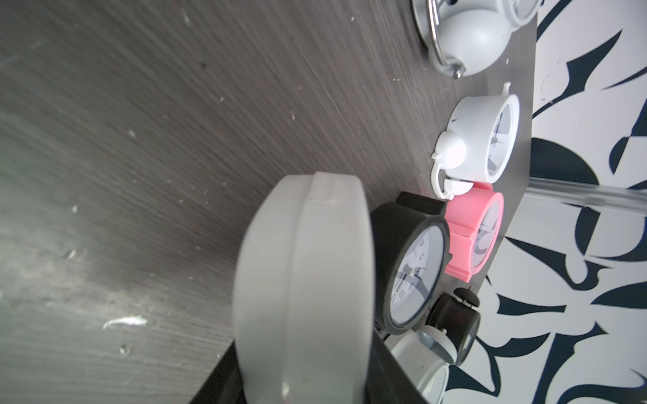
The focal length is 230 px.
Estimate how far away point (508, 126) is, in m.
0.237
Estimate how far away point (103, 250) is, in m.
0.093
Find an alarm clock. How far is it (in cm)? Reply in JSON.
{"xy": [409, 234], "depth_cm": 16.6}
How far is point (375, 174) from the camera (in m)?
0.182
